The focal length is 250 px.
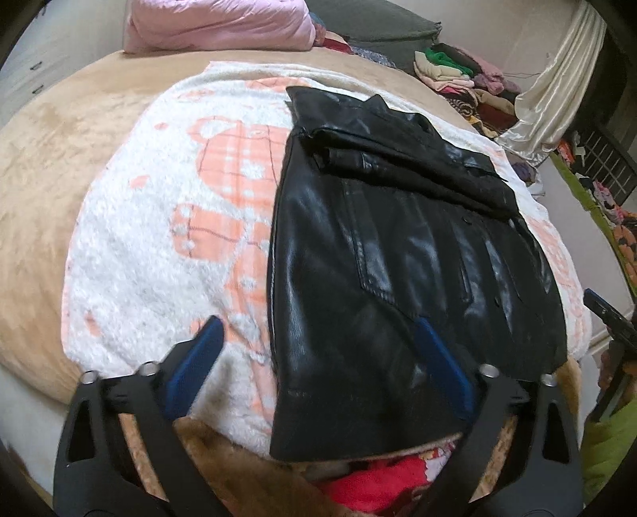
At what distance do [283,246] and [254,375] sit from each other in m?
0.087

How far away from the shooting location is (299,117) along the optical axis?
0.270 metres

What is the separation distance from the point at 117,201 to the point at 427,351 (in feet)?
0.824

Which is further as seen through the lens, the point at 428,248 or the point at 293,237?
the point at 428,248

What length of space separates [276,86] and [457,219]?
1.341 feet

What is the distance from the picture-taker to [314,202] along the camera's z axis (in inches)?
7.80

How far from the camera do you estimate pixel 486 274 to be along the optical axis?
222 mm

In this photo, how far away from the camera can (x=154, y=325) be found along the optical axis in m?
0.119

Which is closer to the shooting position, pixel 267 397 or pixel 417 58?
pixel 267 397

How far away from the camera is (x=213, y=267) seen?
15.1cm

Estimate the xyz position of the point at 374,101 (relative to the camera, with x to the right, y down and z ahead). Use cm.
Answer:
(11.3, -30.7, 41.9)

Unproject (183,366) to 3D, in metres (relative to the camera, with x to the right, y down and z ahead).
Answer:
(-0.048, 0.041, 0.070)

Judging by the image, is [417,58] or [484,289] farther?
[417,58]

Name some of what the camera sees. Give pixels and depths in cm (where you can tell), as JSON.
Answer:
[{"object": "tan bed", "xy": [44, 167]}, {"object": "black leather jacket", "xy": [398, 255], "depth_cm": 19.7}]

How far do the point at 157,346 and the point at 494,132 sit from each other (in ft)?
7.232

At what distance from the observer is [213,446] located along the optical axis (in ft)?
0.311

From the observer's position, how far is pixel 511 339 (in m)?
0.184

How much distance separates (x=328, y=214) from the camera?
0.645ft
